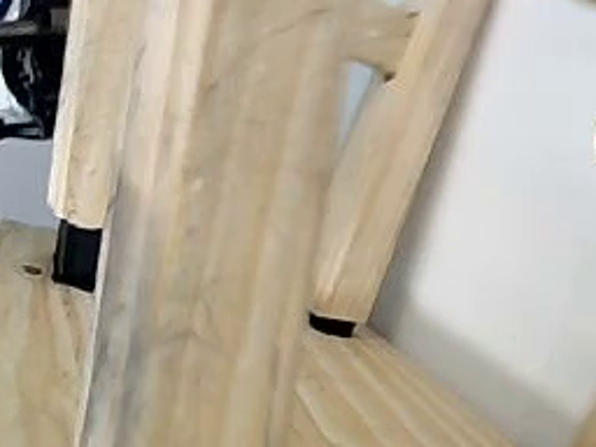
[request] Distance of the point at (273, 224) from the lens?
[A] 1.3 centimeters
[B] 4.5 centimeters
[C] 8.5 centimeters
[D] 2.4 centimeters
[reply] C
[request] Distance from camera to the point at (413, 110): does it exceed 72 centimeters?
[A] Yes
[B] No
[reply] B
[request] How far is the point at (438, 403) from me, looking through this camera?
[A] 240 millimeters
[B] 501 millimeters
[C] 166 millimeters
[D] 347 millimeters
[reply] A
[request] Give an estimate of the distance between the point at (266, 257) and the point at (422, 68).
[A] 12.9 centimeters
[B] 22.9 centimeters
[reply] B
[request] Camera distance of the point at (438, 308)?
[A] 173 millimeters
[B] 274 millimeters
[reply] B
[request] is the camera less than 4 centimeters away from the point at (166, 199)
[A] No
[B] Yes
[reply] A
